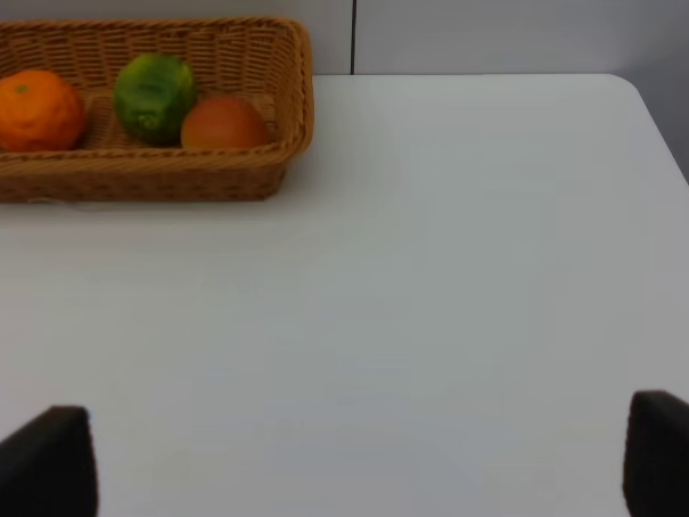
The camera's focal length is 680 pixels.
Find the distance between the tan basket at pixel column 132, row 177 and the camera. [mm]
Roughly 513 millimetres from the viewpoint.
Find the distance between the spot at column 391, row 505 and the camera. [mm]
Roughly 385 millimetres from the viewpoint.
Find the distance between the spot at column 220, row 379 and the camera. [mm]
Roughly 440 millimetres from the viewpoint.
